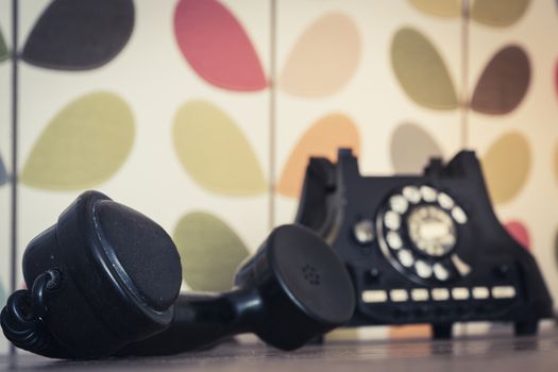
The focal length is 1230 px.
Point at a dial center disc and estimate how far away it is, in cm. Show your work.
Location: (432, 230)
Edges: (415, 207), (447, 252)
Size in the image = √((447 - 415)² + (252 - 207)²) = 55 px
Actual size ≈ 4.7 cm
Depth = focal length × actual size / size in the image = 1230 × 4.7 / 55 = 105.1 cm
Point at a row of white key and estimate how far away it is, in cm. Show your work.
Location: (439, 293)
Edges: (362, 296), (514, 291)
Size in the image = √((514 - 362)² + (296 - 291)²) = 152 px
Actual size ≈ 12.5 cm
Depth = focal length × actual size / size in the image = 1230 × 12.5 / 152 = 101.2 cm
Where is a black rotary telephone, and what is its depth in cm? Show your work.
Location: (424, 246)
Edges: (305, 184), (552, 314)
Size in the image = √((552 - 305)² + (314 - 184)²) = 279 px
Actual size ≈ 23.3 cm
Depth = focal length × actual size / size in the image = 1230 × 23.3 / 279 = 102.7 cm
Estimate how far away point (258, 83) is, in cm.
112.1
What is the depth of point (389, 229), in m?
1.025
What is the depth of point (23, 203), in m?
1.018
